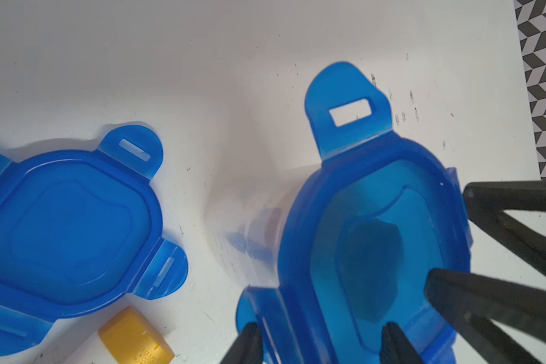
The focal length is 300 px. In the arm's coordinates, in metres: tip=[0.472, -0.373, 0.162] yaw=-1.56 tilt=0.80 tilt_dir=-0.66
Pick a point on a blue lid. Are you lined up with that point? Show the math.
Blue lid: pixel (65, 245)
Where the gripper would land, going straight down: (308, 331)
Gap right in the picture ~ -0.078 m
Gap up in the picture ~ 0.016 m
Picture right, in the arm's axes = (cos(yaw), sin(yaw)) = (cos(-1.56), sin(-1.56)) = (0.011, -1.000)
Picture up, in the arm's axes = (-sin(yaw), cos(yaw)) = (1.000, 0.011)
Move = gap right * picture right + gap up * picture up = -0.078 * (0.011, -1.000) + 0.016 * (1.000, 0.011) = (0.015, 0.078) m
Goal = tip + move = (0.472, -0.373) + (0.015, 0.078) = (0.487, -0.295) m
Distance to move = sqrt(0.015**2 + 0.078**2) = 0.079 m
Lined up (within 0.02 m)? 0.079 >= 0.02, so no
